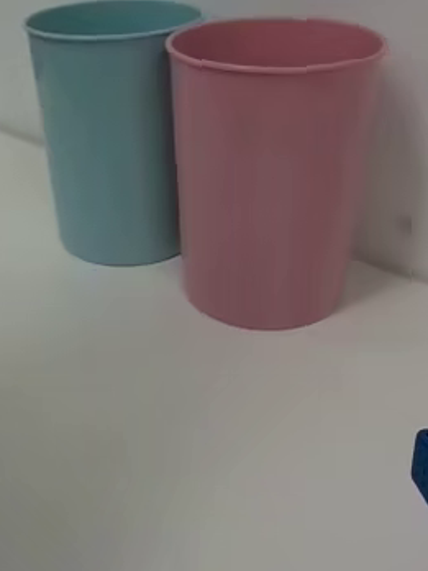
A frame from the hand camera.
From where this photo was taken, how far away is the spot at (299, 155)?
A: 0.993m
B: 0.460m
C: 2.145m
Answer:
B
How much distance separates the camera from the spot at (150, 40)?
A: 0.514m
B: 0.979m
Answer:
A
Tell me how far it is between the spot at (150, 40) and the spot at (341, 302).
A: 0.276m
B: 0.044m
C: 0.149m
D: 0.081m
Answer:
A
Say the depth of the spot at (100, 181).
A: 0.263m
B: 0.120m
C: 0.580m
D: 1.275m
Answer:
C
If I'm looking through this camera, how far away is the spot at (112, 471)?
A: 0.421m
B: 0.218m
C: 0.112m
D: 0.816m
Answer:
A
